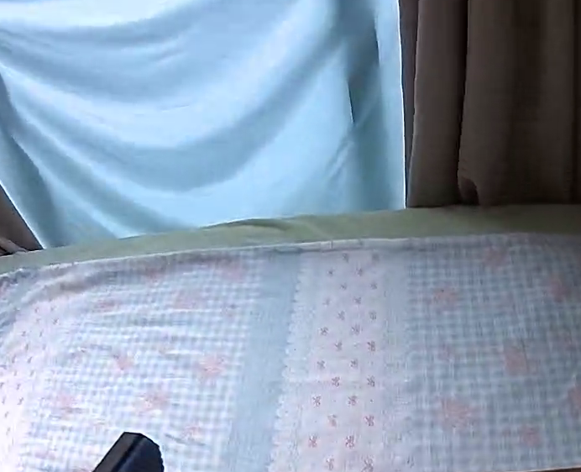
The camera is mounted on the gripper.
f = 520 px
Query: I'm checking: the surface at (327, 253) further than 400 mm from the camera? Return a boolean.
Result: True
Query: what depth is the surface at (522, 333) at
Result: ~643 mm.
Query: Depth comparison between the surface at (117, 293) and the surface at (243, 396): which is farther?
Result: The surface at (117, 293).
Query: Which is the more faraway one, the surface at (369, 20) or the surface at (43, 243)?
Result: The surface at (43, 243).
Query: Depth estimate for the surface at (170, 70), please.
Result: ~1069 mm.
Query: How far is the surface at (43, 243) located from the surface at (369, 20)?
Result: ~1040 mm.
